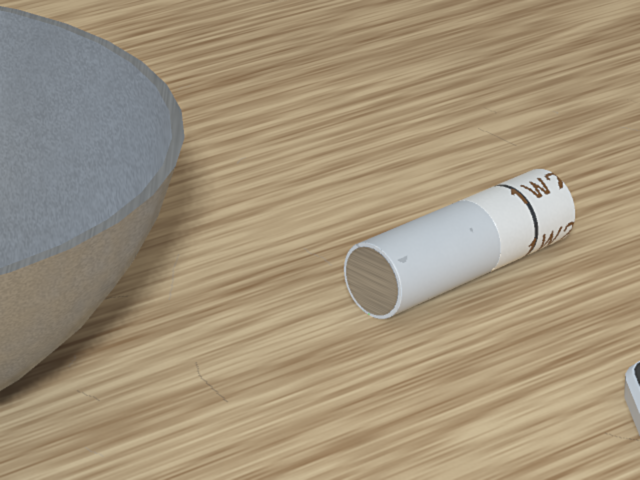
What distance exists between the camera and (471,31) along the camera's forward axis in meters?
0.865

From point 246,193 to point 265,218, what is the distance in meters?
0.017

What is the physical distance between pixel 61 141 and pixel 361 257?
85 millimetres

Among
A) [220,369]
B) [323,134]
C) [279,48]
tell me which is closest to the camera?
[220,369]

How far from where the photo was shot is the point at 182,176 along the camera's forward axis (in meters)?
0.755

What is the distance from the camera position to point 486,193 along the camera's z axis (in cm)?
69.9

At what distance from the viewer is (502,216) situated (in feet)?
2.273

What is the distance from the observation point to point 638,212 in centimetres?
74.0

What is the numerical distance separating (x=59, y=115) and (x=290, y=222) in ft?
0.267

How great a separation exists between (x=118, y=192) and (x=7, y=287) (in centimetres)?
10.1

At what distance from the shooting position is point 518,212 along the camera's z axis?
69.7cm

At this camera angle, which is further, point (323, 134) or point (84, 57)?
point (323, 134)

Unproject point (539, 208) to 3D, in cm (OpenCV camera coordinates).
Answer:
(6.0, -0.9, 70.2)

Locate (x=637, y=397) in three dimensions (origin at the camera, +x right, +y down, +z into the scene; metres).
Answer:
(0.077, 0.038, 0.628)

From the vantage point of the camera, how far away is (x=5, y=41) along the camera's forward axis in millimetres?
693

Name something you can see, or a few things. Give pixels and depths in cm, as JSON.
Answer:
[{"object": "battery", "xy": [458, 243], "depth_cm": 68.1}]

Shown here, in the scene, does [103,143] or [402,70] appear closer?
[103,143]

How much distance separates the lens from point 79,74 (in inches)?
26.70
